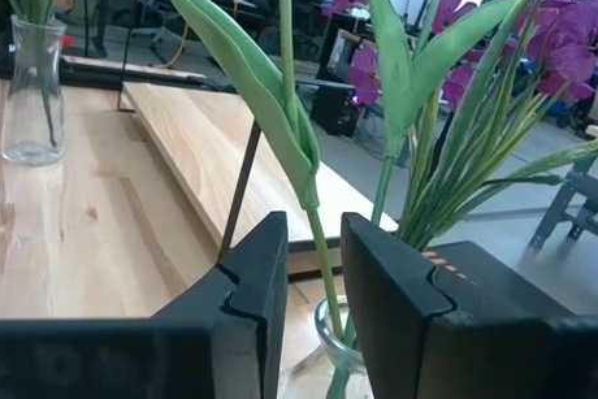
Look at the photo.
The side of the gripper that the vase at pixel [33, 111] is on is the left.
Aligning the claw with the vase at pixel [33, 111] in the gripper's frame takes 258 mm to the left and 43 mm down.
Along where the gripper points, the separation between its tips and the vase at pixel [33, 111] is 307 mm.
